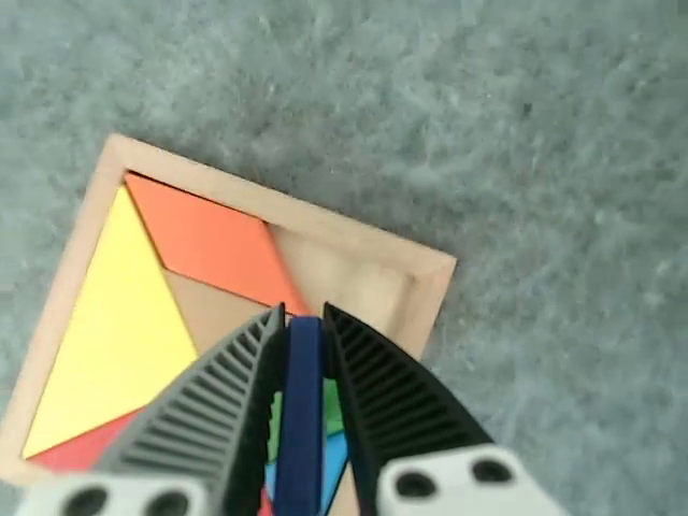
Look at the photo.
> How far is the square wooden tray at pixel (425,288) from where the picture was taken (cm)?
14.5 cm
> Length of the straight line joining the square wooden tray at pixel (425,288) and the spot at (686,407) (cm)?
8.7 cm
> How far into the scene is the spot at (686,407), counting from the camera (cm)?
14.7 cm
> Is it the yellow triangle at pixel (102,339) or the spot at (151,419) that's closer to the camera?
the spot at (151,419)
